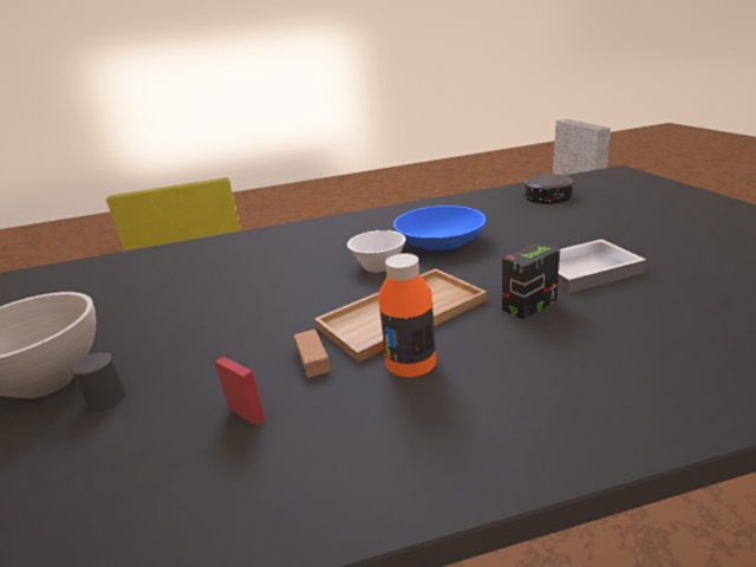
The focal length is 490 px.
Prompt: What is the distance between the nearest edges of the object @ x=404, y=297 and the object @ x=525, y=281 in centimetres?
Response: 11.3

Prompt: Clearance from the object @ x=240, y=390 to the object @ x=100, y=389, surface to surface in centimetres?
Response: 11.9

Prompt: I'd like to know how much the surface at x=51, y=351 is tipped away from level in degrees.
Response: 80

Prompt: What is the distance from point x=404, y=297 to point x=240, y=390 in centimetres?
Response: 16.6

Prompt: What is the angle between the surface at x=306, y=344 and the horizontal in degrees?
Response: 1

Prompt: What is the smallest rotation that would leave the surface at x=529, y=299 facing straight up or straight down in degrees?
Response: 90

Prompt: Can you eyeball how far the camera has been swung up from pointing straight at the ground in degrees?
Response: 64

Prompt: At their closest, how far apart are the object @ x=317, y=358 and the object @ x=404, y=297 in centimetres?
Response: 5.6

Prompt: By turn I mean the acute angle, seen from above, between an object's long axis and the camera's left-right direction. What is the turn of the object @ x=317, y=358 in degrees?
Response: 71

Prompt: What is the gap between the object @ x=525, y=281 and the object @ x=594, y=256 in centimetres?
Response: 2.4

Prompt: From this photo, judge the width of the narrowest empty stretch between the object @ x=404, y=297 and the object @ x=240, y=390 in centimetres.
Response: 12.8

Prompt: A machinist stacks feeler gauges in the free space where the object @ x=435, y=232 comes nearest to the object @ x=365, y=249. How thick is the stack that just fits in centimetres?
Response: 0.5

